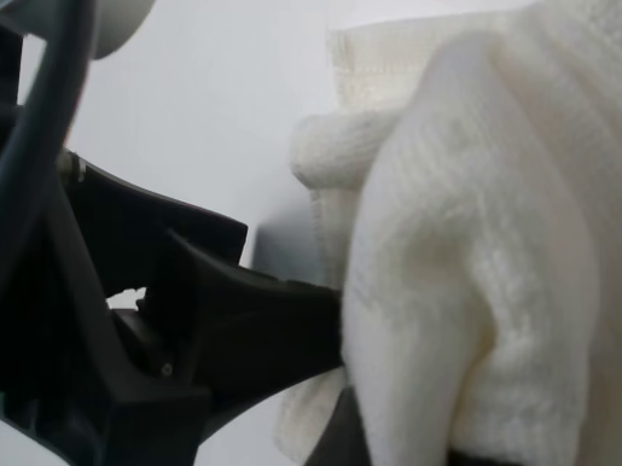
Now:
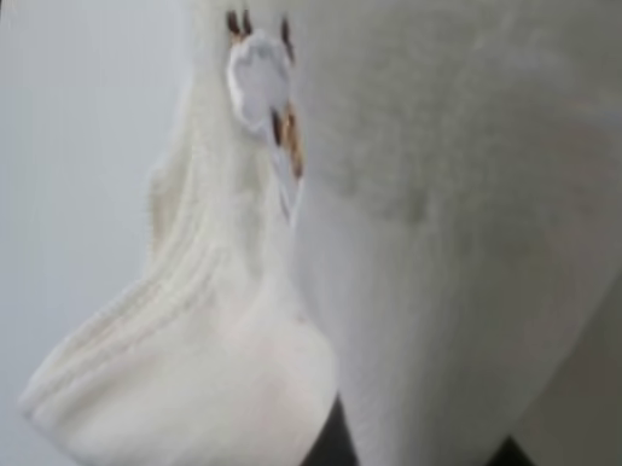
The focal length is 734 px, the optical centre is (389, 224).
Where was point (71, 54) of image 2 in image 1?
[100, 138]
